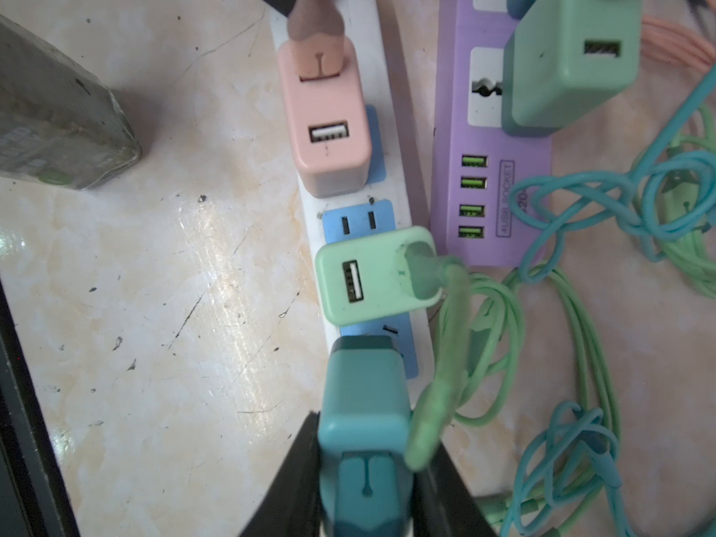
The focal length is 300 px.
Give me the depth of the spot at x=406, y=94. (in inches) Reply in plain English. The z-distance from the camera to the spot at x=406, y=94 is 6 in.
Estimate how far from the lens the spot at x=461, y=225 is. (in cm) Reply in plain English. Measured from the camera, the spot at x=461, y=225 is 14 cm away.
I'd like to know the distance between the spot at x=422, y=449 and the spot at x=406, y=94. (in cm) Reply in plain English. The segment joining the spot at x=422, y=449 and the spot at x=406, y=94 has a length of 16 cm.
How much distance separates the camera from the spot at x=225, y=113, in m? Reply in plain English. In camera coordinates, the spot at x=225, y=113 has a depth of 0.17 m.
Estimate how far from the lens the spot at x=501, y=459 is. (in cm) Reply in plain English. In this image, the depth of the spot at x=501, y=459 is roughly 18 cm.
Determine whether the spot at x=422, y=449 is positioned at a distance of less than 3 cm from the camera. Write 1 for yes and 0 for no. 0
